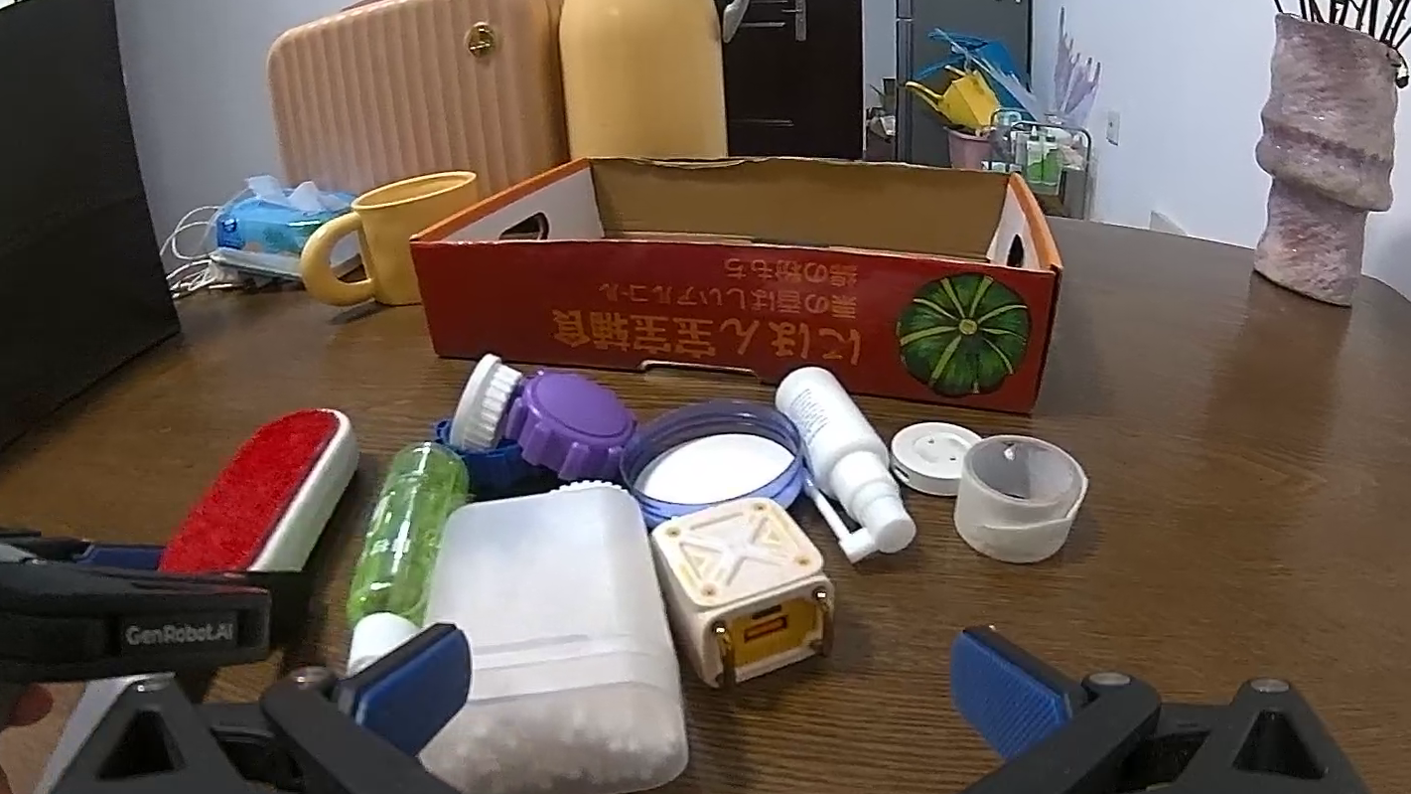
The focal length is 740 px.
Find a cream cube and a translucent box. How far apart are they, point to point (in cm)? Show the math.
Cream cube: pixel (741, 595), depth ≈ 18.8 cm
Translucent box: pixel (552, 635), depth ≈ 16.6 cm
Offset across the image ≈ 4.5 cm
Depth offset = 18.8 − 16.6 = 2.2 cm
Total distance = √(offset across the image² + depth offset²) = √(4.5² + 2.2²) = 5.0 cm
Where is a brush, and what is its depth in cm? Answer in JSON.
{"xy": [264, 496], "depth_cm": 24.2}
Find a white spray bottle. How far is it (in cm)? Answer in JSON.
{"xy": [840, 456], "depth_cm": 25.8}
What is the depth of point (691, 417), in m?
0.303
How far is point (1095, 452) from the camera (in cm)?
29.2
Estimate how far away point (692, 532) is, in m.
0.212
